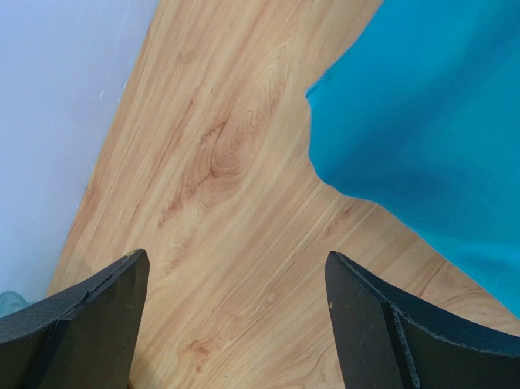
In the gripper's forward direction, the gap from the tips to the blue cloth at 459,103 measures 3.4 inches.
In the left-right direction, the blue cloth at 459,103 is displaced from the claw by 4.4 inches right.
